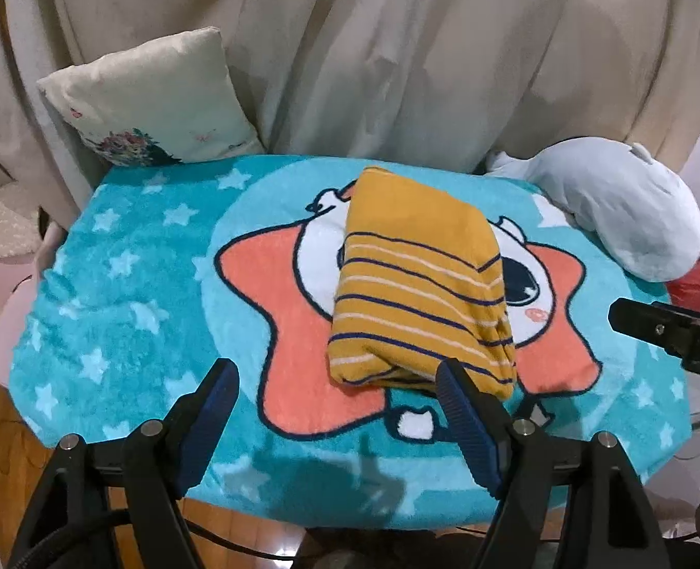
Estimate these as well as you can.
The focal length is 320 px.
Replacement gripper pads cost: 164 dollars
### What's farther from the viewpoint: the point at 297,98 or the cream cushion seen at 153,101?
the point at 297,98

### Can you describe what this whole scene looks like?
A mustard garment with navy and white stripes lies folded on a turquoise blanket printed with stars and a cartoon character. A floral cream pillow and a pale grey plush toy sit at the back corners, in front of beige curtains. Black gripper parts reach in from the bottom and right edges.

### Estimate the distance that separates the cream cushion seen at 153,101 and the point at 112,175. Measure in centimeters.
26.1 cm

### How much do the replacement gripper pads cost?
164 dollars

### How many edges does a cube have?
12 edges

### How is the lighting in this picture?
It looks like fairly soft indoor light, with some faint shadows on the blanket and curtains.

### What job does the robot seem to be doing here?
It seems to be folding or handling a piece of clothing.

